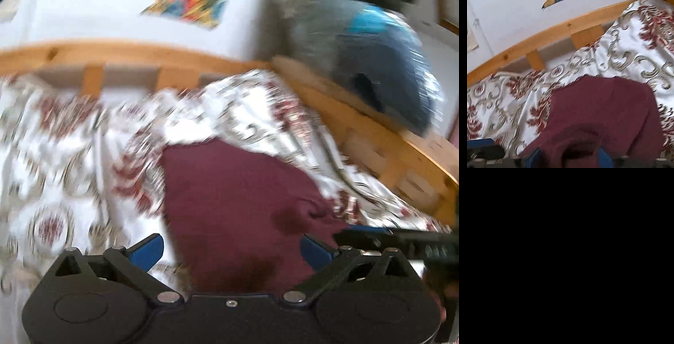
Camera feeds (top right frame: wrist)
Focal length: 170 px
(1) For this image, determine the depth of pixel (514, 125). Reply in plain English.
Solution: Pixel (514, 125) has a depth from the camera of 45.3 cm.
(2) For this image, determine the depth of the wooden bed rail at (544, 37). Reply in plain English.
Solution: The wooden bed rail at (544, 37) has a depth from the camera of 62.0 cm.
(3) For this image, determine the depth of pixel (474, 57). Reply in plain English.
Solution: Pixel (474, 57) has a depth from the camera of 73.7 cm.
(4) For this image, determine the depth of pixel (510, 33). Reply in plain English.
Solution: Pixel (510, 33) has a depth from the camera of 69.1 cm.
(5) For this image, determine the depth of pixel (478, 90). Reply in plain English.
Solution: Pixel (478, 90) has a depth from the camera of 62.2 cm.
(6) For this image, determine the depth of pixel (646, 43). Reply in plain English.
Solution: Pixel (646, 43) has a depth from the camera of 36.0 cm.
